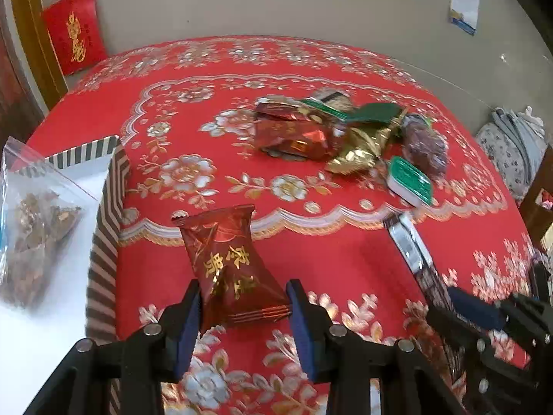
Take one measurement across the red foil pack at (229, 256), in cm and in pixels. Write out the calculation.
True size ≈ 5.8 cm
Opposite edges: (218, 209), (246, 321)
Apparent size = √((246 − 218)² + (321 − 209)²) = 115 px
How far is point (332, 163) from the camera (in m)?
0.190
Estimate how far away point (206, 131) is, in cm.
22.5
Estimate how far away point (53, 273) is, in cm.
14.1
